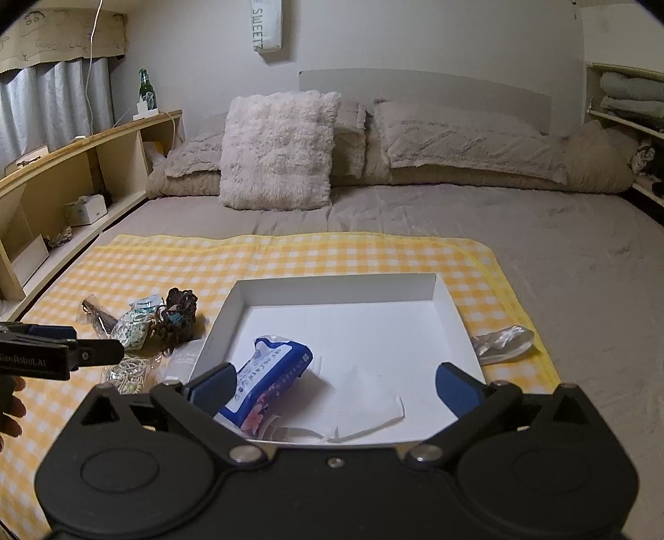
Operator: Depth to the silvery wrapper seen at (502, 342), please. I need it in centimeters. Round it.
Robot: about 37 cm
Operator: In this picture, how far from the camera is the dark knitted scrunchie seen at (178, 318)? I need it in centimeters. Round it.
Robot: about 41 cm
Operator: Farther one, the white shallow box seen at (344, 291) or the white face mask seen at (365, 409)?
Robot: the white shallow box
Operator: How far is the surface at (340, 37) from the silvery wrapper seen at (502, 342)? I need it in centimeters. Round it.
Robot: about 125 cm
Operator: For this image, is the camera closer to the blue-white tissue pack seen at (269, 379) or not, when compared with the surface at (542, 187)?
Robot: yes
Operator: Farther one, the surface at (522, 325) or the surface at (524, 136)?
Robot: the surface at (524, 136)
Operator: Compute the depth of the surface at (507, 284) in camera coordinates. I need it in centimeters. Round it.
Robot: about 51 cm
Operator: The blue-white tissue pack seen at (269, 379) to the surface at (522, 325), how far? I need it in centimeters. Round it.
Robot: about 38 cm
